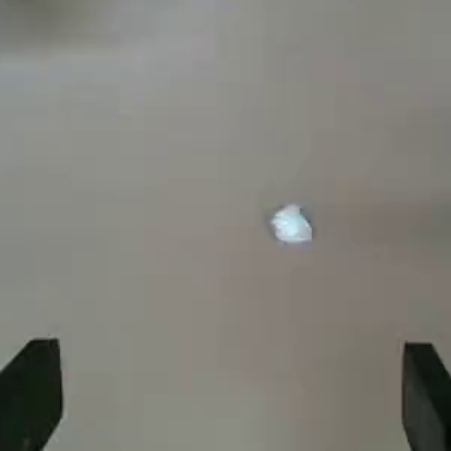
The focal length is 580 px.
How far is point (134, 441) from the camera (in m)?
0.584
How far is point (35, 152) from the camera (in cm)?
54.3
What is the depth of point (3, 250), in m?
0.563
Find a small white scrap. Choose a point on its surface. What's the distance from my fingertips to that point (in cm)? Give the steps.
Where the fingertips would meet: pixel (235, 351), depth ≈ 15.6 cm
Small white scrap: pixel (291, 228), depth ≈ 52.2 cm
Ahead = object depth - fingertip depth = 52.2 - 15.6 = 36.6 cm
Right of the fingertips ≈ 3.1 cm
Down from the fingertips ≈ 0.8 cm
Total distance = √(ahead² + right² + down²) = √(36.6² + 3.1² + 0.8²) = 36.7 cm
